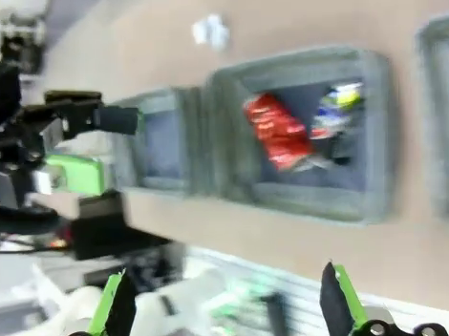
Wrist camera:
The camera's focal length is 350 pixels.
Input: Set the gripper width for the paper at (211,31): how wide is it?
Output: About 6.6 cm across.
